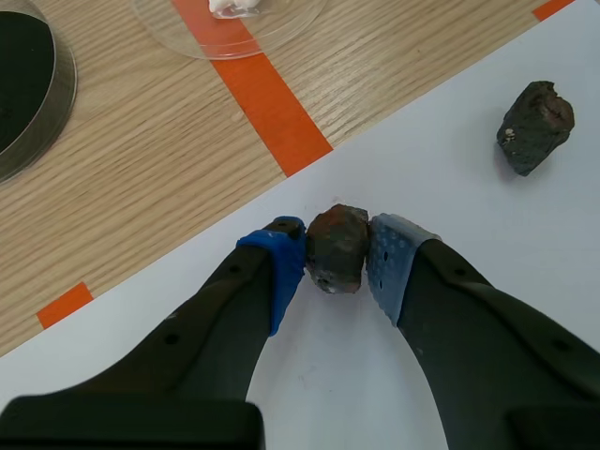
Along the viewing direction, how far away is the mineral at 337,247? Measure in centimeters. 12 centimeters
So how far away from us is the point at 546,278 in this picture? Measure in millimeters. 119 millimeters
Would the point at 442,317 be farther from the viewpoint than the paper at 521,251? No
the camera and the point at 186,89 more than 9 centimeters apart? Yes
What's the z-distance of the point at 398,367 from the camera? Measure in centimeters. 12 centimeters
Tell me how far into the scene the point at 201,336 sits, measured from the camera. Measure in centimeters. 8 centimeters
